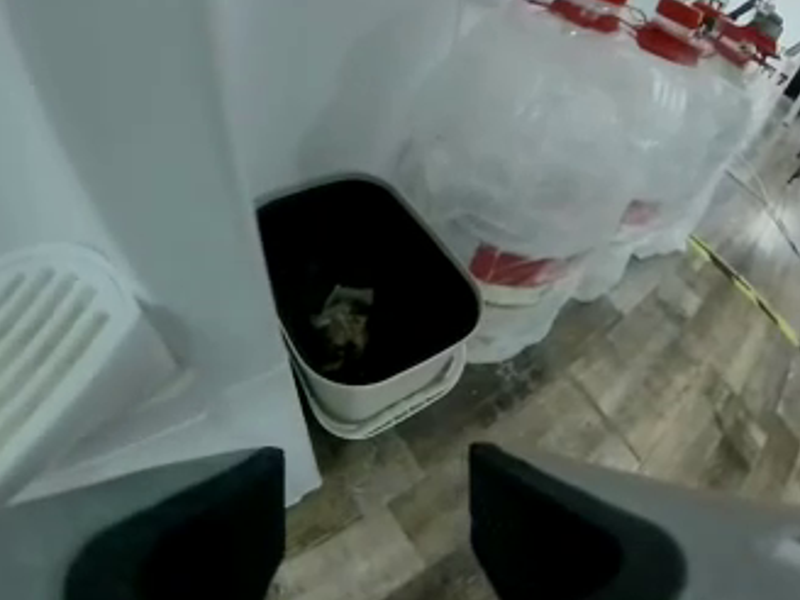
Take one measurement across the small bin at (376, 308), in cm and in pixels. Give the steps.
Real span ≈ 30.2 cm
Edge pixels: (333, 179), (415, 409)
Span in pixels = sqrt((415 - 333)^2 + (409 - 179)^2) = 244 px
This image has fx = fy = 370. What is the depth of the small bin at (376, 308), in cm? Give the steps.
Depth = focal length * real span / span in pixels = 370 * 30.2 / 244 = 45.8 cm
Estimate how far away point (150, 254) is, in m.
0.065
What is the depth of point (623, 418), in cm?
52.4
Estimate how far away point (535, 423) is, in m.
0.512
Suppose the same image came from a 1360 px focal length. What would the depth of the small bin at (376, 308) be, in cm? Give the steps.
Depth = focal length * real span / span in pixels = 1360 * 30.2 / 244 = 168.3 cm
